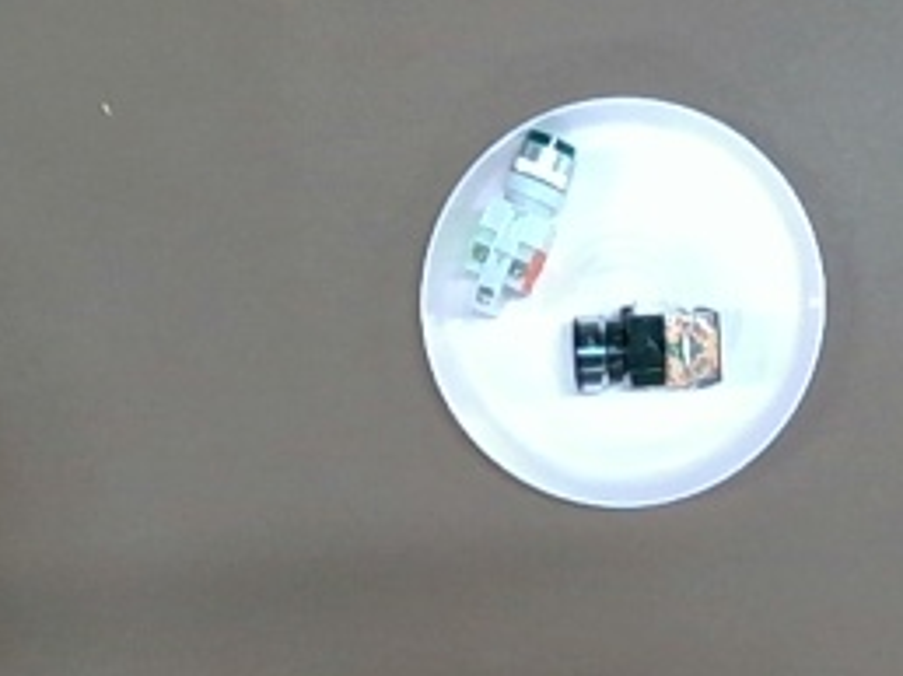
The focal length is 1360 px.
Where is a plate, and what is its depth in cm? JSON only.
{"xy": [684, 215], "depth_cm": 62.2}
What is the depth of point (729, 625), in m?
0.656
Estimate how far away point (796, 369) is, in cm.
62.2
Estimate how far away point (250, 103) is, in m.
0.625
